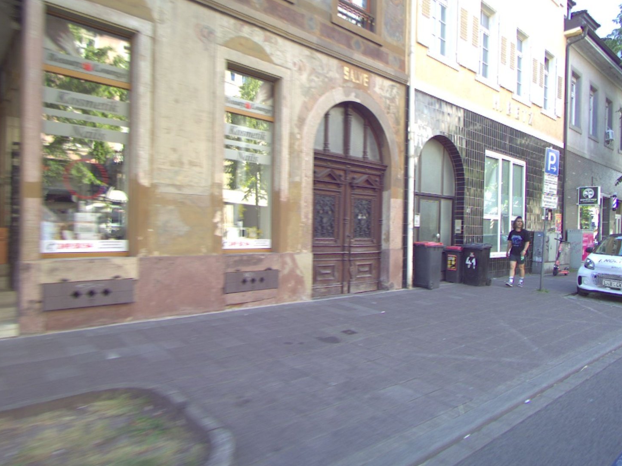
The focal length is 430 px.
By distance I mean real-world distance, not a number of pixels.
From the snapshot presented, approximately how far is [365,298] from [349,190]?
7.24 feet

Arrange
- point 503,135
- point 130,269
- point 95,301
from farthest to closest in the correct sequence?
point 503,135 → point 130,269 → point 95,301

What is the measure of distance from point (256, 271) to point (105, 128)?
301 cm

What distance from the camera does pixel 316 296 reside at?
8.02 meters

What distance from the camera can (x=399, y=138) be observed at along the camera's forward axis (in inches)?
378

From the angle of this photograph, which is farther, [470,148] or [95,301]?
[470,148]

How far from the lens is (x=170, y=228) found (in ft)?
19.8

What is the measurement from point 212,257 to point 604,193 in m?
16.8

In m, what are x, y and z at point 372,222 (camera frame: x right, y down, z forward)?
(1.34, -0.23, 9.38)

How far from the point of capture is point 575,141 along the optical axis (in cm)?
1710

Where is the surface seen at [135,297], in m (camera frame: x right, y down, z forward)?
(-2.34, 0.83, 5.66)

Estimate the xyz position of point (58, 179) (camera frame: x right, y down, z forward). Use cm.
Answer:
(-608, -125, 1013)

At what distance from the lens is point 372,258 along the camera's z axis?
9.32 metres

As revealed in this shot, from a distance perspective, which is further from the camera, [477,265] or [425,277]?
[477,265]

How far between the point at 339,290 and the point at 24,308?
544cm

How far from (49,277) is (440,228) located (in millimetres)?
9084

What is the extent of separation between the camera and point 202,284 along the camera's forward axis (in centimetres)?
635

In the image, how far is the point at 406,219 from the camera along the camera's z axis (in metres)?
9.75

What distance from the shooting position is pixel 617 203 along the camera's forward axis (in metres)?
20.8

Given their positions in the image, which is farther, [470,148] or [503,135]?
[503,135]

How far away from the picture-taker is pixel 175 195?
19.9ft

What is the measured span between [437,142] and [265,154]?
5413mm

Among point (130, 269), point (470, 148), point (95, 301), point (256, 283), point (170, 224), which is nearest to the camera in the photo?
point (95, 301)
